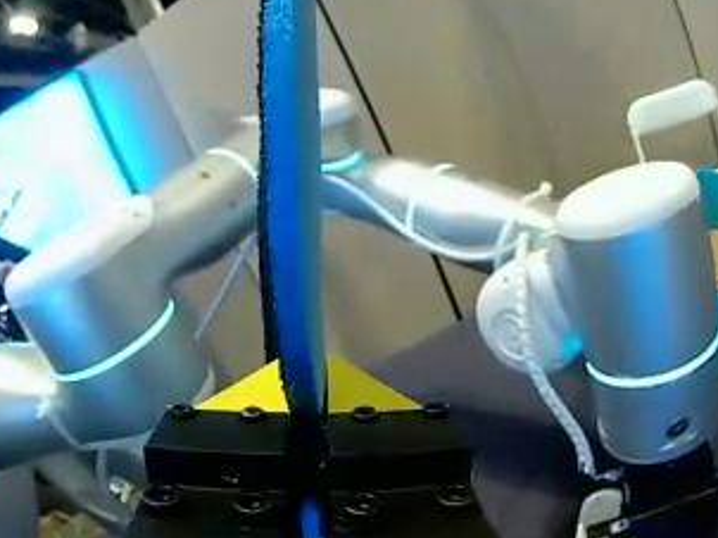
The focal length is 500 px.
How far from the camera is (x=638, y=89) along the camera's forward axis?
180.1 cm

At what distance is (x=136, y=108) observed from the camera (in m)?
1.828

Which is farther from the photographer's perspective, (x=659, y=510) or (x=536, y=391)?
(x=536, y=391)

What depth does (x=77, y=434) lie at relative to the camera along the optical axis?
13.41 inches

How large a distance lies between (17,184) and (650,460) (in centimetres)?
215.3

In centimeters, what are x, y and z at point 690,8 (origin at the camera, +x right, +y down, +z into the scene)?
(144.8, -99.6, 156.4)

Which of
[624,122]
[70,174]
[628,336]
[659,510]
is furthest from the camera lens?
[624,122]

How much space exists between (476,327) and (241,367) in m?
1.463

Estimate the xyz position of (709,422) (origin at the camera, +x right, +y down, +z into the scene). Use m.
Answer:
(0.238, 0.116, 0.270)

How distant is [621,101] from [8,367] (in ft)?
7.225

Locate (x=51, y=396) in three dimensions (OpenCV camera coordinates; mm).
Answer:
(-237, 112, 335)

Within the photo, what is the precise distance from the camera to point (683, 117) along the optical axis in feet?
5.636

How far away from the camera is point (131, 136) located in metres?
1.839

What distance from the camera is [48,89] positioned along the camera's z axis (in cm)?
160.4

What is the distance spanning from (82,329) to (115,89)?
1.823 meters

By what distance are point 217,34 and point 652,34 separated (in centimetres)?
179.5

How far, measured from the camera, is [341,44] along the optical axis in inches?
61.17

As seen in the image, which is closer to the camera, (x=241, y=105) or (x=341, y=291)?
(x=241, y=105)

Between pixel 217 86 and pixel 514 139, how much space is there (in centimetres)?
121.1

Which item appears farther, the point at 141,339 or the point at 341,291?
the point at 341,291

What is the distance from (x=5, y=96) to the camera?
4167mm

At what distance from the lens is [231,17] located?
160.4 cm

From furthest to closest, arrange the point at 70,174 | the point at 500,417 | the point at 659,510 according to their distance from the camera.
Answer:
the point at 70,174, the point at 500,417, the point at 659,510
